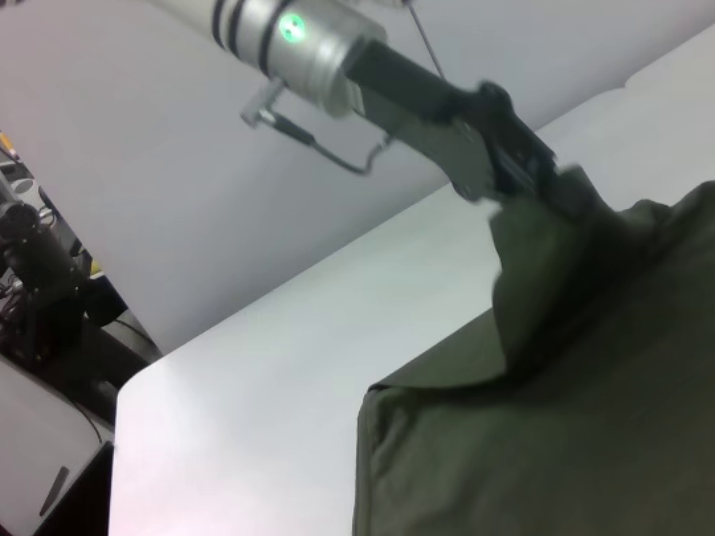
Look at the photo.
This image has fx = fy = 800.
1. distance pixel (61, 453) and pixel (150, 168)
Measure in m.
1.349 metres
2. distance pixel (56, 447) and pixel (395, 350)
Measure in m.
1.552 metres
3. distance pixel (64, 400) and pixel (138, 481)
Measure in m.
1.382 metres
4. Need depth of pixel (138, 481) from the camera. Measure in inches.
24.0 inches
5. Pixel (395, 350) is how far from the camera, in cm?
58.6 centimetres
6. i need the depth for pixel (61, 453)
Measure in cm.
191.6 centimetres
